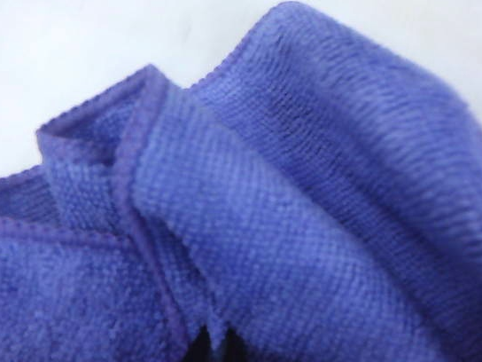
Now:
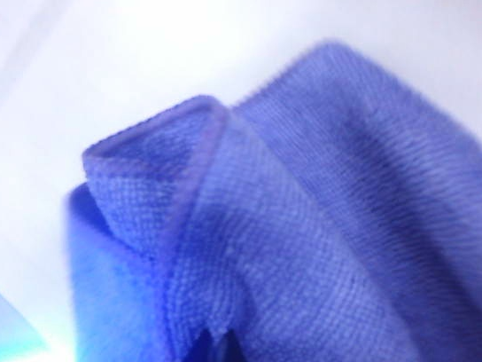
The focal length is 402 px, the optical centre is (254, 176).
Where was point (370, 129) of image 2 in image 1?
moved
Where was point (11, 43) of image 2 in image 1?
out of view
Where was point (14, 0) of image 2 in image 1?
out of view
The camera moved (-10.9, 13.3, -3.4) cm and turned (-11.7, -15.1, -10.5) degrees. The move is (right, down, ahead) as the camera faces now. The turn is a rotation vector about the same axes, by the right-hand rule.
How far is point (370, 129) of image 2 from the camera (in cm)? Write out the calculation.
Same point in image 1: it moved, so can't triangulate
Depth by eye ≈ 14.1 cm
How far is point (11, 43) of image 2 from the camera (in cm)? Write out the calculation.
Same point in image 1: out of view, so can't triangulate
Depth by eye ≈ 18.1 cm
